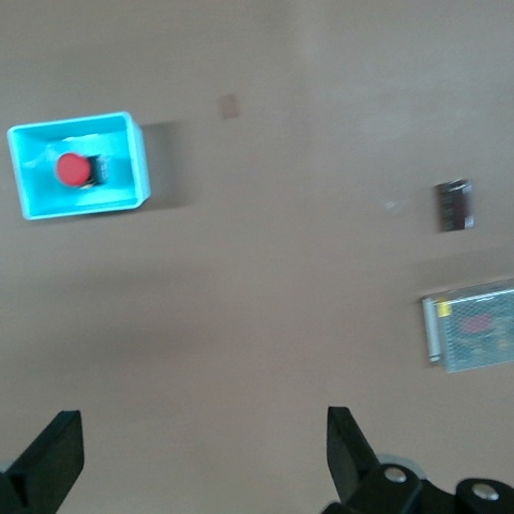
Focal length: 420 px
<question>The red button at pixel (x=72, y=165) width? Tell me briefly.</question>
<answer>Somewhere near 3.8 centimeters.</answer>
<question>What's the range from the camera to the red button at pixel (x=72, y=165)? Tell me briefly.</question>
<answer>Close to 47.5 centimeters.</answer>
